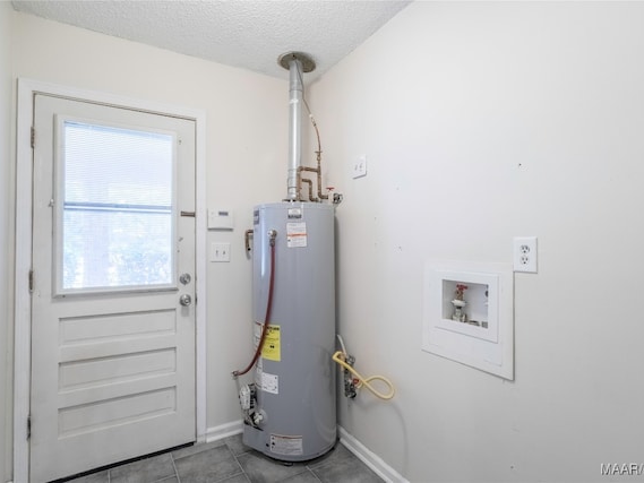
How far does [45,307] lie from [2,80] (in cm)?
111

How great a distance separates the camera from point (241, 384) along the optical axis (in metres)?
2.18

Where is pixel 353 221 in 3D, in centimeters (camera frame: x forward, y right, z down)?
(201, 19, -12)

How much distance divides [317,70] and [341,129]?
52 cm

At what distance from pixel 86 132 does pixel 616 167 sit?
2.32 metres

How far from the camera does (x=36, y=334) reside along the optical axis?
1639mm

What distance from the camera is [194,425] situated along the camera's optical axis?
201 centimetres

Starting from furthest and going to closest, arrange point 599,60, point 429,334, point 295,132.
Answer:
point 295,132 → point 429,334 → point 599,60

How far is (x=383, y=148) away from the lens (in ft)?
5.89

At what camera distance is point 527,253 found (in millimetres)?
1175

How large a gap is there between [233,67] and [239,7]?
0.58m

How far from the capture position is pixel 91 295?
1757 mm

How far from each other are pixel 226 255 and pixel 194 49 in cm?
129

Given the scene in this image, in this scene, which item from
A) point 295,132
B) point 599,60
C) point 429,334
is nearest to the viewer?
point 599,60

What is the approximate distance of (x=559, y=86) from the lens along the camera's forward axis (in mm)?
1100

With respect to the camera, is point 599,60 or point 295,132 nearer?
point 599,60

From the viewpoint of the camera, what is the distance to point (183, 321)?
1993 millimetres

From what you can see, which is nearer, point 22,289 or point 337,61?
point 22,289

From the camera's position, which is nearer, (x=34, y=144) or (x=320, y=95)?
(x=34, y=144)

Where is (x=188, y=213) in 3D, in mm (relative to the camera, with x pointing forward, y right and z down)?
(2015, -838, -177)

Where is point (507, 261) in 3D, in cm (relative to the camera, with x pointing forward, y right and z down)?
(124, 69, 8)

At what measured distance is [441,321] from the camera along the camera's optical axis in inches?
58.0

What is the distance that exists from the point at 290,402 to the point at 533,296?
52.9 inches
